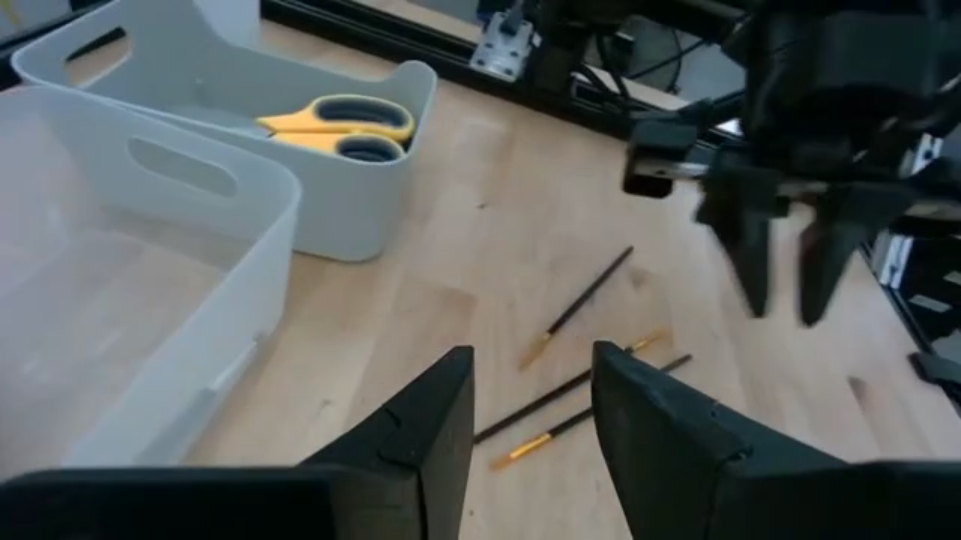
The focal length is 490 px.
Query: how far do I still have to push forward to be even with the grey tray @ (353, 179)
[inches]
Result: 6.1
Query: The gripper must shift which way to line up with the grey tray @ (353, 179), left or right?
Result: left
